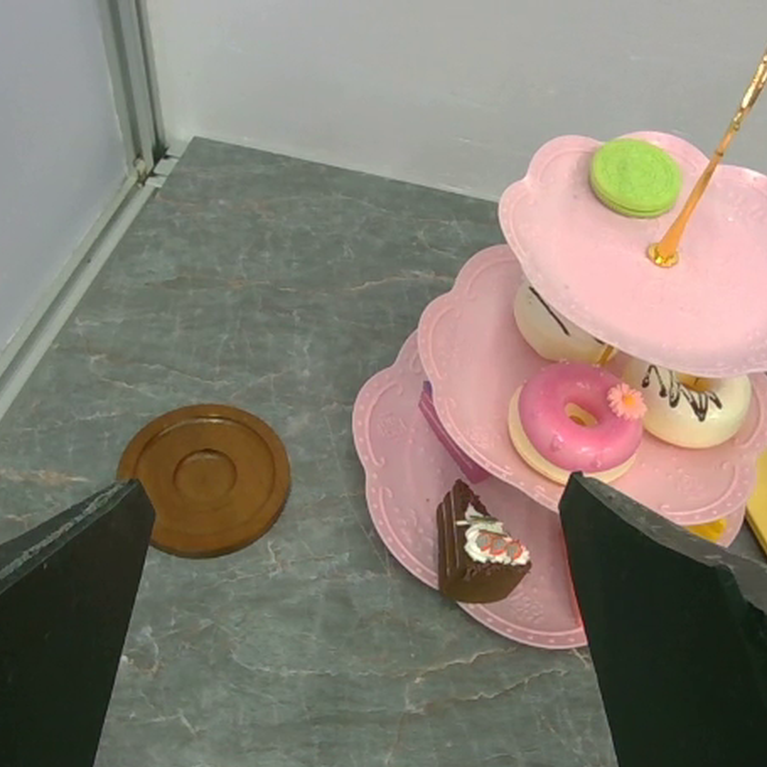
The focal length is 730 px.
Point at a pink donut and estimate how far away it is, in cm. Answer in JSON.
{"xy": [587, 447], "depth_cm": 35.9}
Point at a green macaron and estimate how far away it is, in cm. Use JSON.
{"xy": [632, 167], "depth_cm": 35.5}
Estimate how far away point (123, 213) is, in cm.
66.9
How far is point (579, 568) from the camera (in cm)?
13.9
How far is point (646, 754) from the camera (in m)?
0.108
